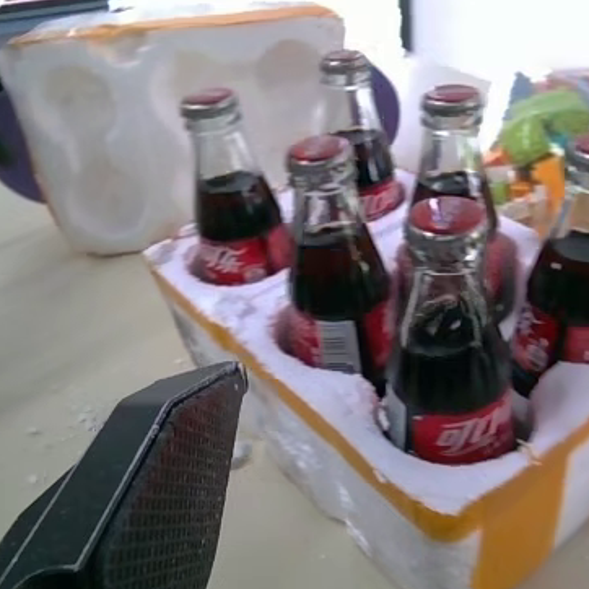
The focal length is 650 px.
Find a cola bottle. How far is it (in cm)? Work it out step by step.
Pixel: (449, 394)
Edges: (432, 199), (453, 464)
Size in pixels = √((453 - 432)² + (464 - 199)²) = 266 px
Actual size ≈ 9.2 cm
Depth = focal length · actual size / size in pixels = 650 · 9.2 / 266 = 22.5 cm
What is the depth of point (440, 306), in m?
0.21
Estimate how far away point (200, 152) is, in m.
0.31
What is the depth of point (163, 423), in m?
0.07
